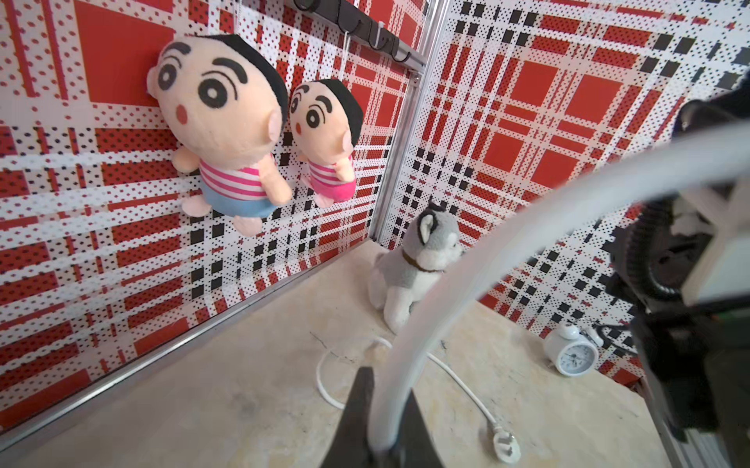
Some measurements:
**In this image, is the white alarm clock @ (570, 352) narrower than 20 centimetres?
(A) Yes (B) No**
A

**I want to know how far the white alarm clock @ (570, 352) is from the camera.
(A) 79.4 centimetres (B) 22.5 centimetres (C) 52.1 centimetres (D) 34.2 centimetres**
C

